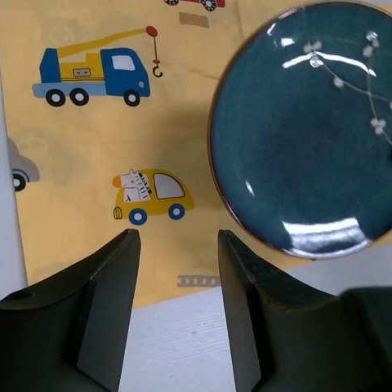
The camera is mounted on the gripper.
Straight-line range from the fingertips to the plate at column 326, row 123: 20cm.
